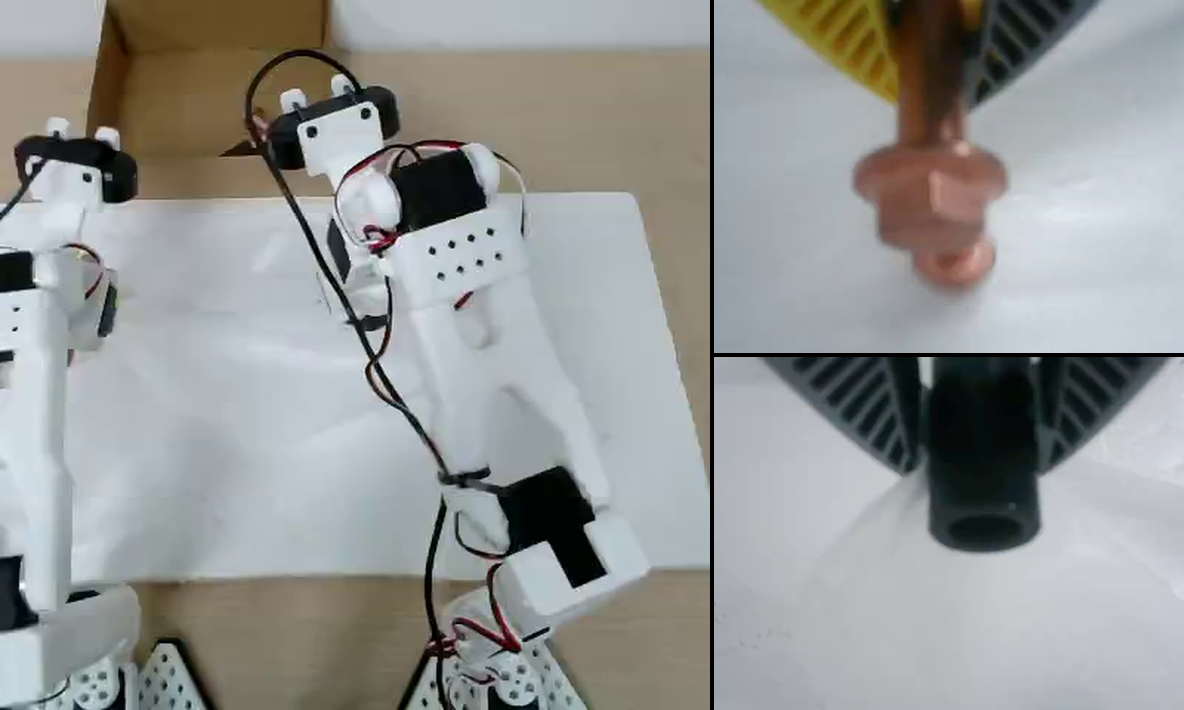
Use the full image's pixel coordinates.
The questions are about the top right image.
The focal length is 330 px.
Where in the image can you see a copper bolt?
(931,198)

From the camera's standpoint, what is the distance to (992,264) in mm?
193

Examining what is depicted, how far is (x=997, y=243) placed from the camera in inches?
7.54

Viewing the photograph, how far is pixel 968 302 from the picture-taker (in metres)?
0.200
